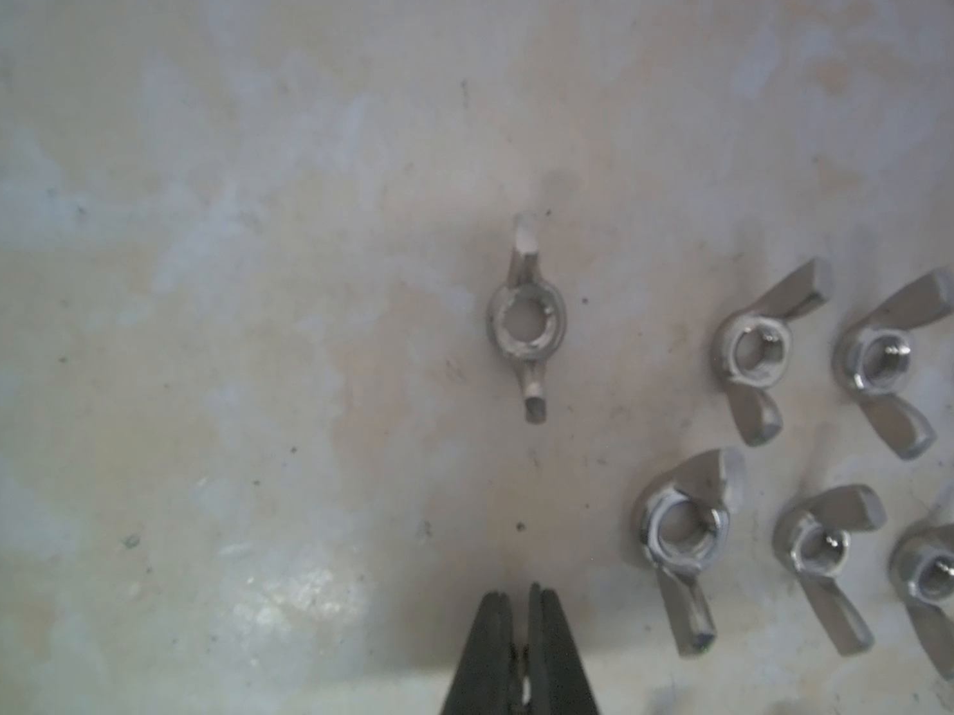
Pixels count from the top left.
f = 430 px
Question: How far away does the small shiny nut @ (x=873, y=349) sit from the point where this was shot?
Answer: Close to 9.4 cm.

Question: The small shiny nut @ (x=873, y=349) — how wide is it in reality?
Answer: Just about 1.6 cm.

